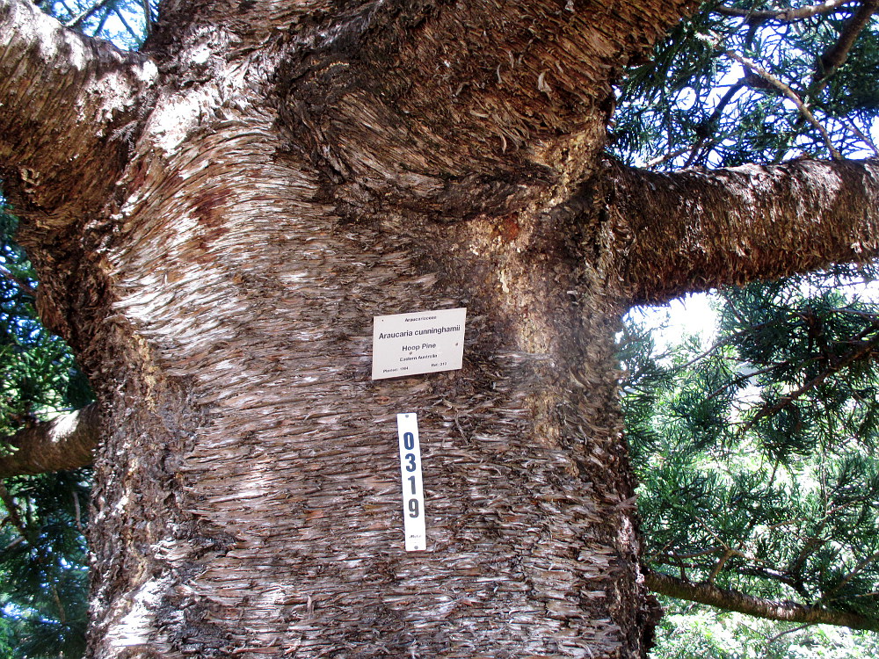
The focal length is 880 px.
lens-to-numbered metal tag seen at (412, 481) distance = 43 inches
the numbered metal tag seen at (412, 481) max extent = 7 inches
